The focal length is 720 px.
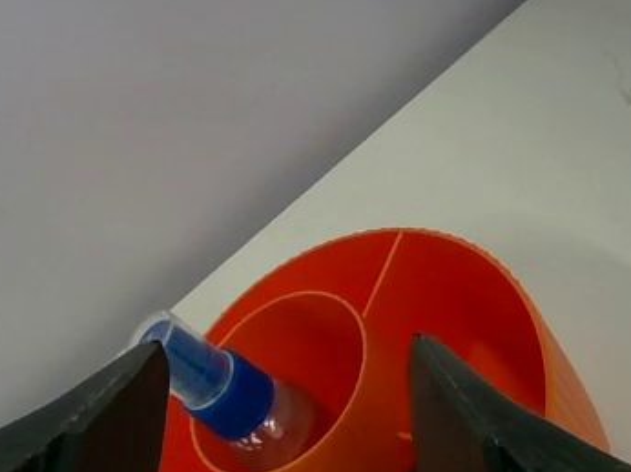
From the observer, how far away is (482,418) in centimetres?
9.7

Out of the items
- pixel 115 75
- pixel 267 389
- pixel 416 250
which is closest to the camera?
pixel 267 389

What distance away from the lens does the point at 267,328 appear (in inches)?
9.06

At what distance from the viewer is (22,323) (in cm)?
46.1

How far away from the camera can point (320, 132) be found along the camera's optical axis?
481mm

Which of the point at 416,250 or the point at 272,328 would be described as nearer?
the point at 272,328

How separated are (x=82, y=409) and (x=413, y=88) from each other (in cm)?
42.2

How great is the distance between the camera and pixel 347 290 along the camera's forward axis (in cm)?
28.7

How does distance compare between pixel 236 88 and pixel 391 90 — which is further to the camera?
pixel 391 90

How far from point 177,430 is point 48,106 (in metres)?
0.24

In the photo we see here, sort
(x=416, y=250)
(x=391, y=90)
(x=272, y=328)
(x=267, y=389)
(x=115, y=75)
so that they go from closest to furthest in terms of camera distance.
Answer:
(x=267, y=389)
(x=272, y=328)
(x=416, y=250)
(x=115, y=75)
(x=391, y=90)

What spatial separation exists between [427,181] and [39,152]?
0.738ft

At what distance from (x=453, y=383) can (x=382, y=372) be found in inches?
3.39

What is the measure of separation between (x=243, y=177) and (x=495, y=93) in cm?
16.6

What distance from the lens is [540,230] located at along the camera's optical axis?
34.4 centimetres

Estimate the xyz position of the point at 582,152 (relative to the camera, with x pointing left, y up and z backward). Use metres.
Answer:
(-0.133, 0.042, -0.361)

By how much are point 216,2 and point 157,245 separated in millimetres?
157

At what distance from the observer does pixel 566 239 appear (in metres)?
0.33

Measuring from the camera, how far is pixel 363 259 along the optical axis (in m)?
0.27

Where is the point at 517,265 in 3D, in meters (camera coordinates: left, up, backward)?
(-0.094, -0.014, -0.338)

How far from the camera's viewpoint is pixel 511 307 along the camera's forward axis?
0.720 ft

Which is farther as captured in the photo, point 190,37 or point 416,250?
point 190,37

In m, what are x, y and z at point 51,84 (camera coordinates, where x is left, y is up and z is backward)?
(0.148, 0.085, -0.405)
